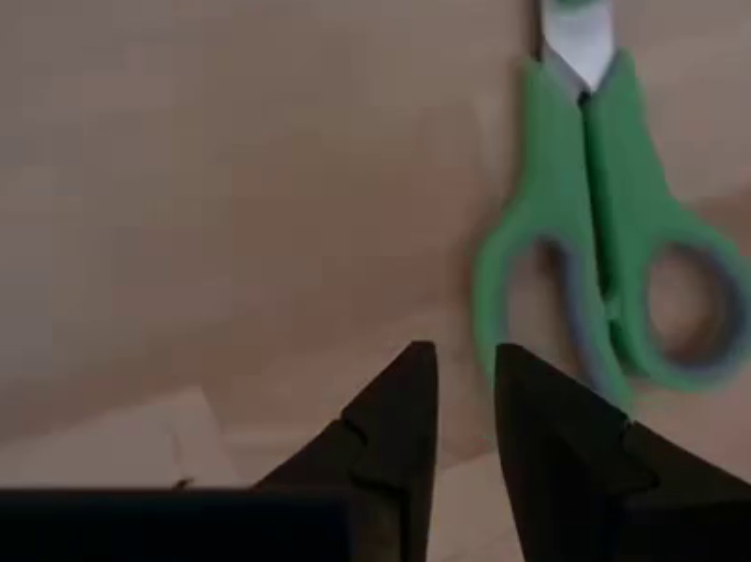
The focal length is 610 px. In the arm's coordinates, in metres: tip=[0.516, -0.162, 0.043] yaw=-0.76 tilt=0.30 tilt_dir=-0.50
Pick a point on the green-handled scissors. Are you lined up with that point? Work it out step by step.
Green-handled scissors: pixel (608, 247)
Where the gripper would land: (408, 304)
Error right in the image: about 0.047 m
Error up in the image: about 0.013 m
Image right, in the arm's axes = (cos(yaw), sin(yaw)) = (cos(-0.76), sin(-0.76)) = (0.725, -0.689)
Image up, in the arm's axes = (-sin(yaw), cos(yaw)) = (0.689, 0.725)
Move = error right * image right + error up * image up = 0.047 * (0.725, -0.689) + 0.013 * (0.689, 0.725) = (0.043, -0.023) m
New position = tip + move = (0.516, -0.162) + (0.043, -0.023) = (0.559, -0.185) m
Length of the move = sqrt(0.043^2 + (-0.023)^2) = 0.049 m
Lined up (within 0.02 m)? 0.049 >= 0.02, so no
